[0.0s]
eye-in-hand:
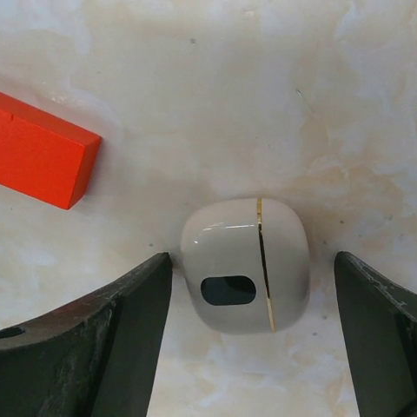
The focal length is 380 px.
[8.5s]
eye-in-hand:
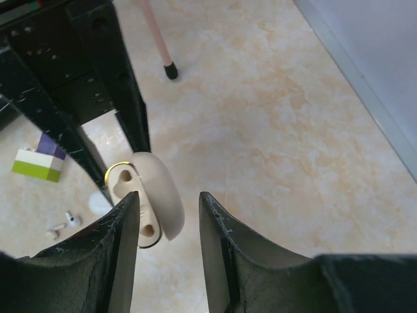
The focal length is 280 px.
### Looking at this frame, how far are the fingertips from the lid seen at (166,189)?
12 mm.

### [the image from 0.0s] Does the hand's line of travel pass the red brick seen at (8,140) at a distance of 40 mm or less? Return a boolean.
False

